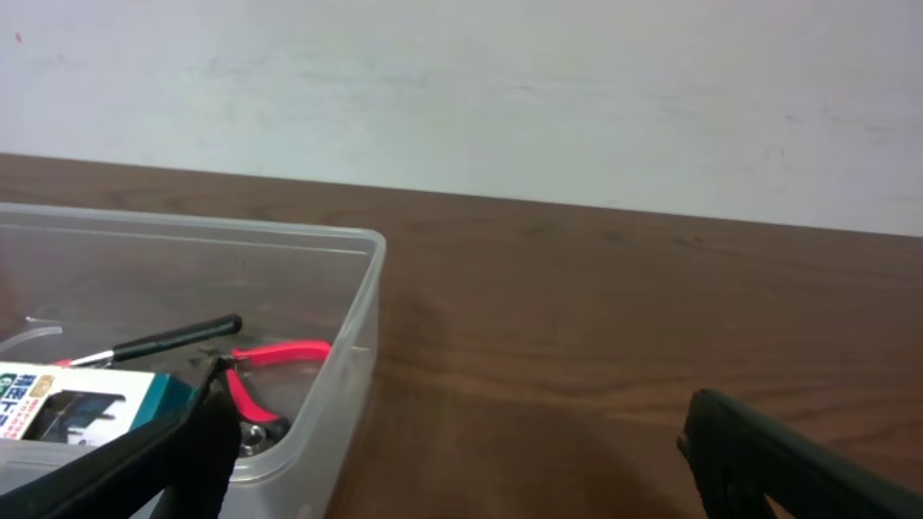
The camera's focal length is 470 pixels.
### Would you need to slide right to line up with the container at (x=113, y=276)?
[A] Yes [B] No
B

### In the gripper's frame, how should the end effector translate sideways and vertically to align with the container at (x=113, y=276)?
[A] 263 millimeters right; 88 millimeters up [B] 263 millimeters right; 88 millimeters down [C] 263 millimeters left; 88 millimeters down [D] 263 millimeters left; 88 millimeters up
C

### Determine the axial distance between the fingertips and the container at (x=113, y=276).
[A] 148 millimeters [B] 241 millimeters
B

